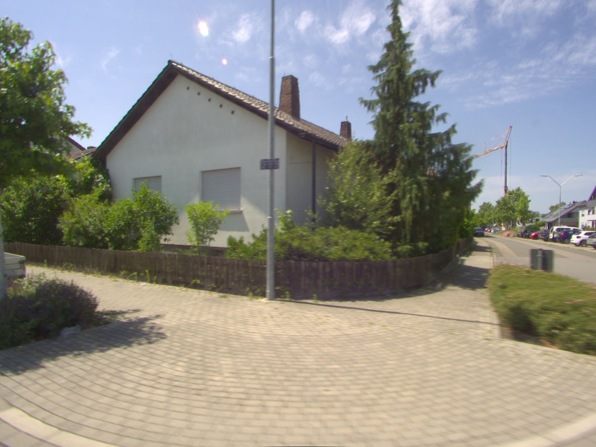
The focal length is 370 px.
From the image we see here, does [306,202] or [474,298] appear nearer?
[474,298]

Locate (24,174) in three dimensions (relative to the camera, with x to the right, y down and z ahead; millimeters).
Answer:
(-4288, -736, 5811)

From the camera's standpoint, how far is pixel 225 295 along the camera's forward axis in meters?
7.52

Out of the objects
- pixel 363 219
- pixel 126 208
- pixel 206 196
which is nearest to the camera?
pixel 363 219

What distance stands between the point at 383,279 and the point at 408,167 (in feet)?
13.5

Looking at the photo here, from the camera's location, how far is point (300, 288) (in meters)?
7.31

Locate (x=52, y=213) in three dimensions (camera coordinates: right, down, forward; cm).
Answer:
(-1002, -40, 1508)

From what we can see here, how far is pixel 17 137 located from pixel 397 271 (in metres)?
7.21

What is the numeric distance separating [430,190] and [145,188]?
893cm

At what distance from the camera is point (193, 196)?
12838 mm

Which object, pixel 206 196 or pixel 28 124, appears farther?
pixel 206 196

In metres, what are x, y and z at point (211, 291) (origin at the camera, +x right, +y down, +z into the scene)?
(-1.91, 1.44, 8.10)

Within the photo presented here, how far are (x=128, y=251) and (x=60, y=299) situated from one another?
4.57m

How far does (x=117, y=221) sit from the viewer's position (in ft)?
36.4

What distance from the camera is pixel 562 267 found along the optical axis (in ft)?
48.7

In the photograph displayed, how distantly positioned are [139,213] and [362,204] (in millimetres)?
6830

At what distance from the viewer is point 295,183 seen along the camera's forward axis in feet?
35.8

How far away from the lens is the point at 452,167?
36.8 ft

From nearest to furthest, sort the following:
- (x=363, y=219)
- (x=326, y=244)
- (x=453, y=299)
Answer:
(x=453, y=299) → (x=326, y=244) → (x=363, y=219)

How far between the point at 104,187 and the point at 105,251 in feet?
18.1

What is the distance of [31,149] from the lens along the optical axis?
18.3 ft

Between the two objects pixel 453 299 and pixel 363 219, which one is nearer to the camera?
pixel 453 299

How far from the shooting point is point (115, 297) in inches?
297
